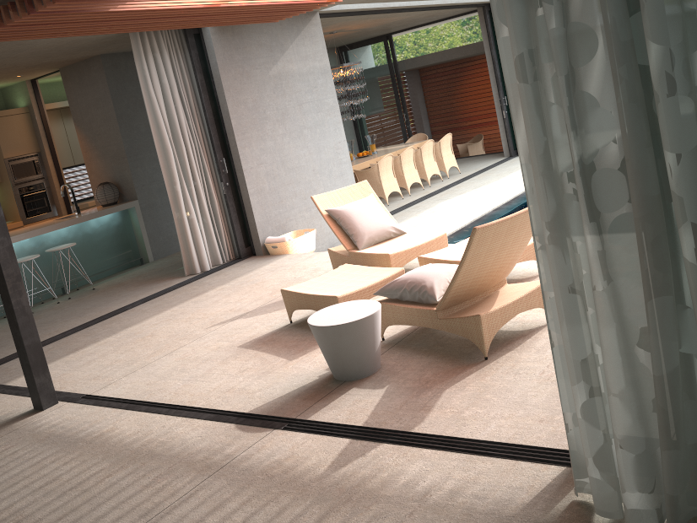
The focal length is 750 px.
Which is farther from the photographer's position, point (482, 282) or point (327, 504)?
point (482, 282)

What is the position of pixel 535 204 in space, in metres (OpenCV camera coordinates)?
(0.67, -0.20, 2.65)

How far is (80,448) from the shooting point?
4.52 metres

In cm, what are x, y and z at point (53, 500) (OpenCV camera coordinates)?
(-150, 122, 393)

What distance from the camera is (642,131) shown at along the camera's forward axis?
2.25 meters

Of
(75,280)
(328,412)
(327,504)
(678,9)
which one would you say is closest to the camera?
(678,9)

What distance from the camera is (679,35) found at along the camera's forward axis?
211 cm

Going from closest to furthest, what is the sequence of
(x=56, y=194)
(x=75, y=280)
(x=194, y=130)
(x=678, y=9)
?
(x=678, y=9)
(x=194, y=130)
(x=75, y=280)
(x=56, y=194)

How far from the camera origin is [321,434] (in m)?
4.01

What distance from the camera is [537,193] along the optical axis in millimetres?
2516

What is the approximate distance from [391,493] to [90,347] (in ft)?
14.4

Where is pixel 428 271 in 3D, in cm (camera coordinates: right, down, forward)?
(54, 6, 503)

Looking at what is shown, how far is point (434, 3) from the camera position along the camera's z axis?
13.0 metres

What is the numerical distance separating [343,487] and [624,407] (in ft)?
4.57

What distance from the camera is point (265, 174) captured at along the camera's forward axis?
945cm

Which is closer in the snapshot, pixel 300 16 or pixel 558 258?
pixel 558 258

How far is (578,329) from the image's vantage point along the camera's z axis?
259 centimetres

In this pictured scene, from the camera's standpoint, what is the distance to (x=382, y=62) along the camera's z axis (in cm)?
1792

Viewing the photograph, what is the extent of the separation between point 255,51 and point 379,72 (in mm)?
9126

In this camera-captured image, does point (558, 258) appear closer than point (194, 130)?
Yes

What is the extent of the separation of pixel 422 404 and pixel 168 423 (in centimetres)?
158

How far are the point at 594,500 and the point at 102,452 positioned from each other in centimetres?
283

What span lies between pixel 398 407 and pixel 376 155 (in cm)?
1055
